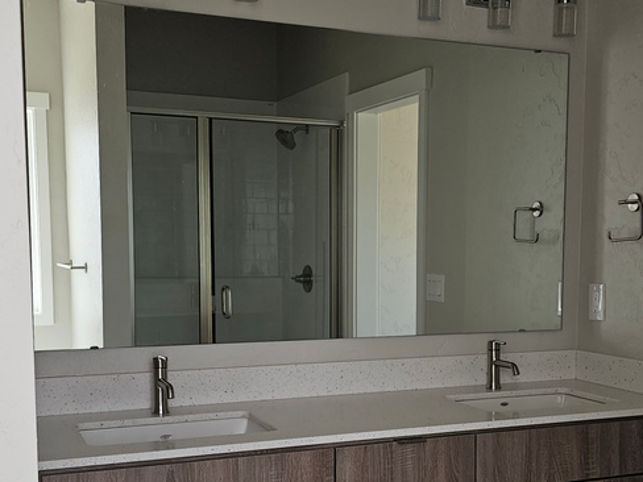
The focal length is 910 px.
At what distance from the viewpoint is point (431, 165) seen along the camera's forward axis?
9.64 feet

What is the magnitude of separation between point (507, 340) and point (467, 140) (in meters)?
0.68

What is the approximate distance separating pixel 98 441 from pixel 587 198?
5.88 feet

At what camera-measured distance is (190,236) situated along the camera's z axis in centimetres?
263

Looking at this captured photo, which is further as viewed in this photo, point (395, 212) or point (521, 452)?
point (395, 212)

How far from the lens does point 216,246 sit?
2668 mm

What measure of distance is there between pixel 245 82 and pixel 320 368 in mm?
868

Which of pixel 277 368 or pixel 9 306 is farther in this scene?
pixel 277 368

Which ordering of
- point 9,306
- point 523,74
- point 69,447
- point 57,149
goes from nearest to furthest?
point 9,306 < point 69,447 < point 57,149 < point 523,74

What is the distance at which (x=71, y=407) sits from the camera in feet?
8.15

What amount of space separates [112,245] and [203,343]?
0.37 meters

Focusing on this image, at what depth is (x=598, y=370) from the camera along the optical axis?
301cm

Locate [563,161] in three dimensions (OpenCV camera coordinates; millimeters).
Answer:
(825, -270, 3090)

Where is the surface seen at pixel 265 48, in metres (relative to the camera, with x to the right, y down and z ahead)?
(-0.16, -0.55, 2.70)

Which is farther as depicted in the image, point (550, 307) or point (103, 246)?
point (550, 307)

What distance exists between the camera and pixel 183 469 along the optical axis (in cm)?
208

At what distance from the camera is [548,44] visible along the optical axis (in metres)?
3.07

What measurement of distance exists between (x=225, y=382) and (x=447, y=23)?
1327 millimetres

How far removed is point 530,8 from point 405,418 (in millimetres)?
1476

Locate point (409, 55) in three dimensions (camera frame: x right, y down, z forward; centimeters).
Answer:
(28, -57, 289)

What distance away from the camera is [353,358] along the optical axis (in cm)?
283

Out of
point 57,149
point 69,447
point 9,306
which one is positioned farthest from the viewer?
point 57,149

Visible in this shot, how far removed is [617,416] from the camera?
2.54 metres
